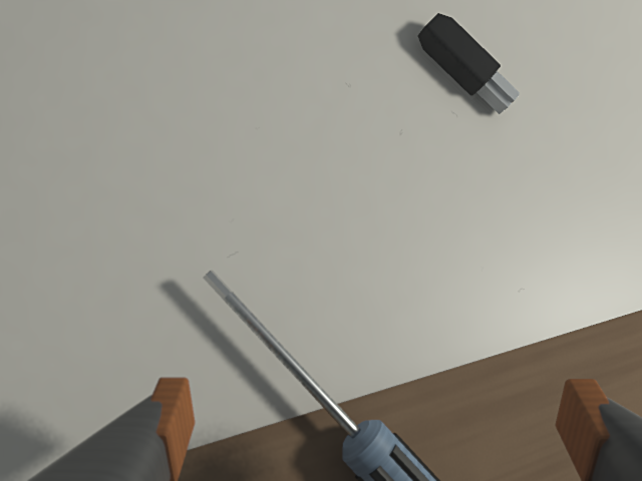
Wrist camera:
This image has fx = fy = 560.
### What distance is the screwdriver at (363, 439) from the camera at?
~181 mm.

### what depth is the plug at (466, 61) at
~248 mm.

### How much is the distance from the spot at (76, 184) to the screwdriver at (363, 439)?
~130 mm.

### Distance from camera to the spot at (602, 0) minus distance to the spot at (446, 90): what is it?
~53 mm.

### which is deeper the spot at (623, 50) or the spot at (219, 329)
The spot at (623, 50).

